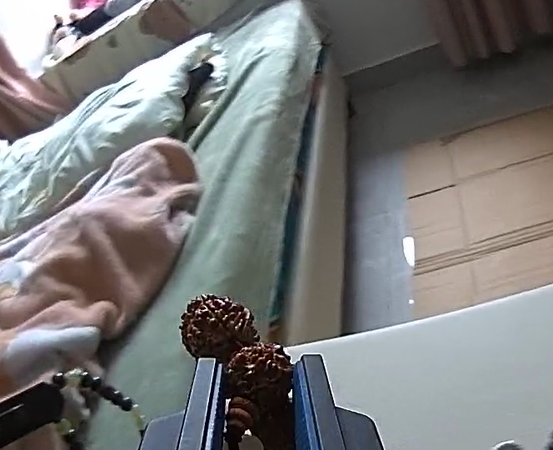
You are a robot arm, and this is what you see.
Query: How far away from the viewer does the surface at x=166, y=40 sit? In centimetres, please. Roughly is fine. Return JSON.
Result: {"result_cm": 181}
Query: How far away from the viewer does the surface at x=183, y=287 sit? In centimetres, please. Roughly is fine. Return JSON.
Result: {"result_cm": 60}
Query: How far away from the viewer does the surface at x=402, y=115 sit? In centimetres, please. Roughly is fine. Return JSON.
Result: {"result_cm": 162}
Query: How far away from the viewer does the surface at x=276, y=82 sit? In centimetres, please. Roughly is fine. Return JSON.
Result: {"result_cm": 104}
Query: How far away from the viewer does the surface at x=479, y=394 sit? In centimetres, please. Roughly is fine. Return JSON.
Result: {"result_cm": 32}
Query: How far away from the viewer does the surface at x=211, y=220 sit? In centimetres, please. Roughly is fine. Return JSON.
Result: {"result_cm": 70}
